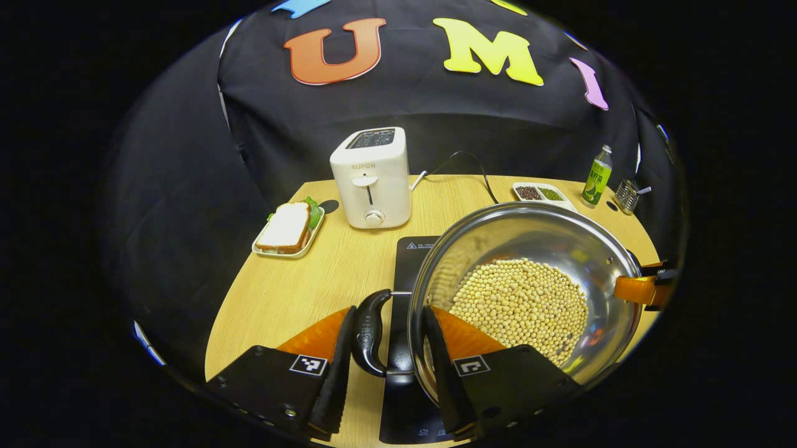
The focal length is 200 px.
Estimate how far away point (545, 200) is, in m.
0.370
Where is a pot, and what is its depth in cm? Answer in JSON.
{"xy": [532, 231], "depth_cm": 19.3}
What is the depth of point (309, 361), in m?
0.064
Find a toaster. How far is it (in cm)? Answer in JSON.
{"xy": [369, 162], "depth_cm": 25.8}
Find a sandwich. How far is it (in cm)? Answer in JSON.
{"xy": [294, 218], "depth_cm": 33.2}
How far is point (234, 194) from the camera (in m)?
0.473
